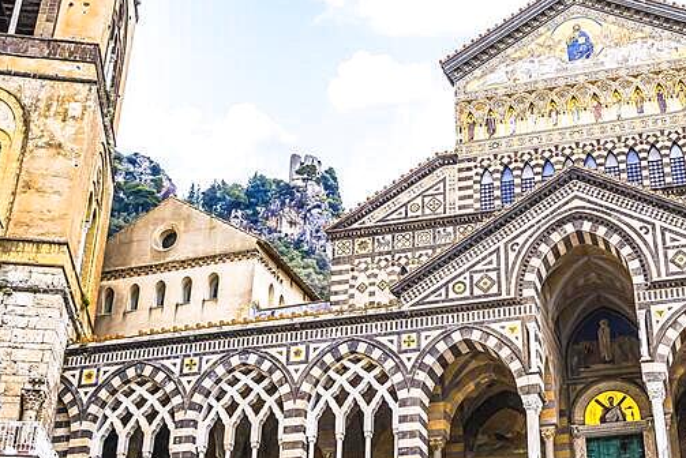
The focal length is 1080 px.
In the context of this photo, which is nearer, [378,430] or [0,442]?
[0,442]

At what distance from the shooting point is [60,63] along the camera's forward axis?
35918 mm

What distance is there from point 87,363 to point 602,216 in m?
15.0

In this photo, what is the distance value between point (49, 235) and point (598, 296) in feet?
53.0

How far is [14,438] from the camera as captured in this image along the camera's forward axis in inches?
897

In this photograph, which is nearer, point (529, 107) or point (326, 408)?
point (326, 408)

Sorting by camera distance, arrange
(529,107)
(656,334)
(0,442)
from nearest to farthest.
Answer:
(0,442) < (656,334) < (529,107)

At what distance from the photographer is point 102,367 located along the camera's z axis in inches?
1239

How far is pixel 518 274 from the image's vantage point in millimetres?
28857

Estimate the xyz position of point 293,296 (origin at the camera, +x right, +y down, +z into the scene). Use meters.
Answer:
(-1.86, 2.61, 42.80)

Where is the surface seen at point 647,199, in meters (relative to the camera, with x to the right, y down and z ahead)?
(8.23, -0.78, 28.70)

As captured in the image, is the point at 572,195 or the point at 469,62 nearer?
the point at 572,195

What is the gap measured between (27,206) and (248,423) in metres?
9.26

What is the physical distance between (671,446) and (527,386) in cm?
475

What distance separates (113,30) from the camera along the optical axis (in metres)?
39.6

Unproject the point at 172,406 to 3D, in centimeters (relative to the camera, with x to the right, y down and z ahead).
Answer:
(-458, 483, 3041)

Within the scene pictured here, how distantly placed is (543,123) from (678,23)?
5926 mm

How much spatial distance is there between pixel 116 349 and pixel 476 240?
10.6 metres

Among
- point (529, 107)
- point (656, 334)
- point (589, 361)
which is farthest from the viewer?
point (529, 107)

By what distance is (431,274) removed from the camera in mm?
29716

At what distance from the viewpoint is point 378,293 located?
120 feet

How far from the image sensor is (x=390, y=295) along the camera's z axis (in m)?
35.9

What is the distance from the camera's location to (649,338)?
88.0 ft
